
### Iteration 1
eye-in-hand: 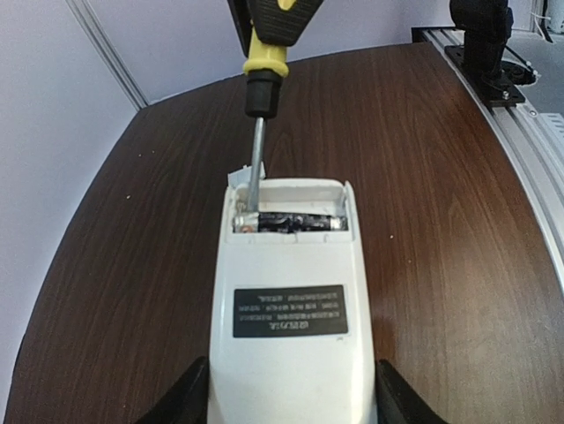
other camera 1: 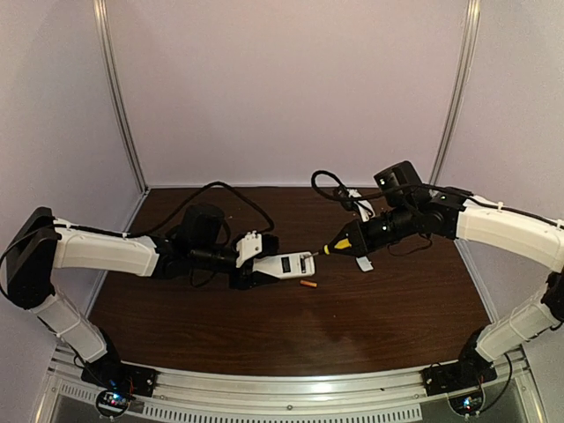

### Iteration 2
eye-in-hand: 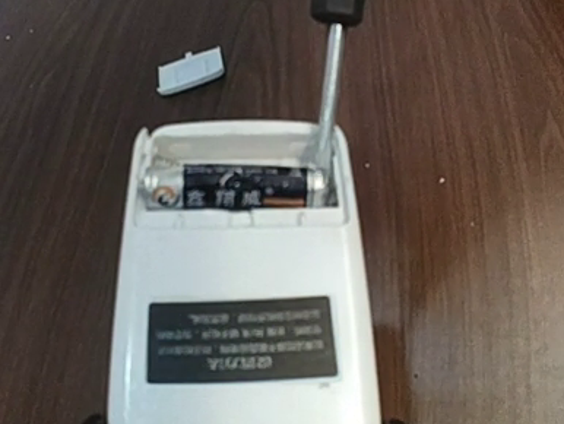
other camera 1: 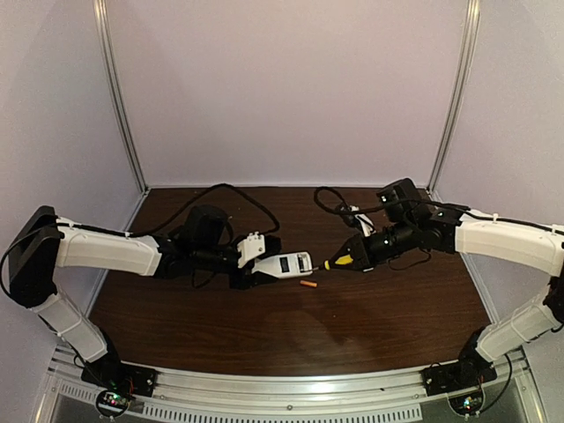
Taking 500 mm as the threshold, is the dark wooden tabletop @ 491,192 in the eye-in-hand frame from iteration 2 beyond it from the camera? no
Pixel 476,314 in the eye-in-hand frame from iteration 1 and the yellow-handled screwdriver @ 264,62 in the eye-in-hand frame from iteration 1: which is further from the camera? pixel 476,314 in the eye-in-hand frame from iteration 1
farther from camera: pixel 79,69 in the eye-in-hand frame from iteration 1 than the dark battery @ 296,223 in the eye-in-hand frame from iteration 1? yes
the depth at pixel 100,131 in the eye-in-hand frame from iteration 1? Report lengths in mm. 569 mm
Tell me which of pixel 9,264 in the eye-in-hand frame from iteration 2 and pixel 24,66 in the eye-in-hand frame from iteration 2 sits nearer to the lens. pixel 9,264 in the eye-in-hand frame from iteration 2
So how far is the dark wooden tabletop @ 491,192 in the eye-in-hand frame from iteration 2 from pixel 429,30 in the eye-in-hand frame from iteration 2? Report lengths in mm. 133 mm
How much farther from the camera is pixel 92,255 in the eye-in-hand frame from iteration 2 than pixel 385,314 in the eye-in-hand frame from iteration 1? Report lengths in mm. 58 mm
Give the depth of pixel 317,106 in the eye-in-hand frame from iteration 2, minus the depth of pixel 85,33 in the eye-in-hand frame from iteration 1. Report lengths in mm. -202 mm
